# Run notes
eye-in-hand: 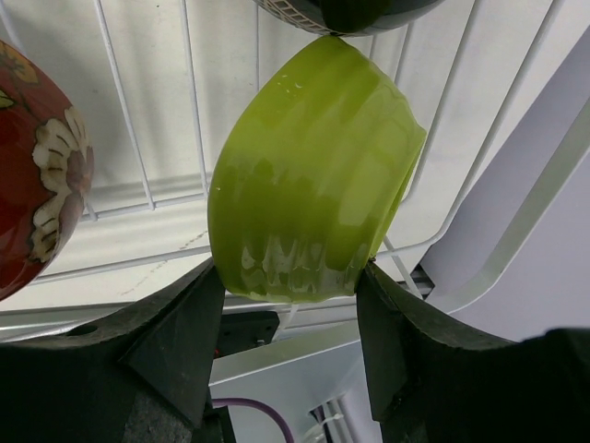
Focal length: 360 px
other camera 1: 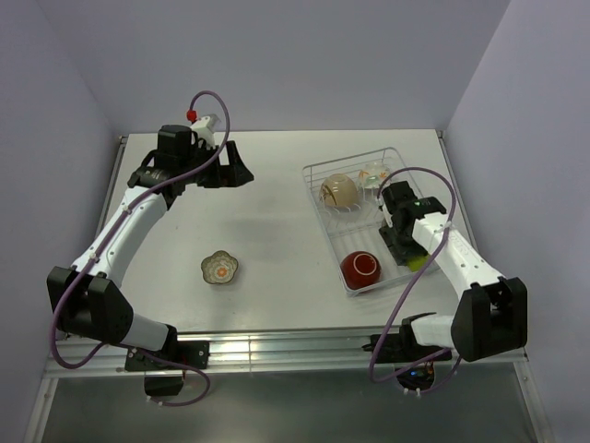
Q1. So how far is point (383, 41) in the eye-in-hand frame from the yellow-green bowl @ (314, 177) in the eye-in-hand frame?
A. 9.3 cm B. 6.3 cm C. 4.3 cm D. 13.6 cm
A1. D. 13.6 cm

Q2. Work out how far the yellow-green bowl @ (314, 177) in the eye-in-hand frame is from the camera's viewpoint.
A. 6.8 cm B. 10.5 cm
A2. B. 10.5 cm

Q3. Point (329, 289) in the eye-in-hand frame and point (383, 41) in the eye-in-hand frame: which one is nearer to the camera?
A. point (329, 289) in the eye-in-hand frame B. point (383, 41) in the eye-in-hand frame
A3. A. point (329, 289) in the eye-in-hand frame

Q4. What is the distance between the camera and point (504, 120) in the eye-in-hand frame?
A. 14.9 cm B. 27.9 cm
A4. B. 27.9 cm

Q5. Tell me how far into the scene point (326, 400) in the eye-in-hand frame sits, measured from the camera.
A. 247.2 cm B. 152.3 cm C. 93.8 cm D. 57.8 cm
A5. D. 57.8 cm

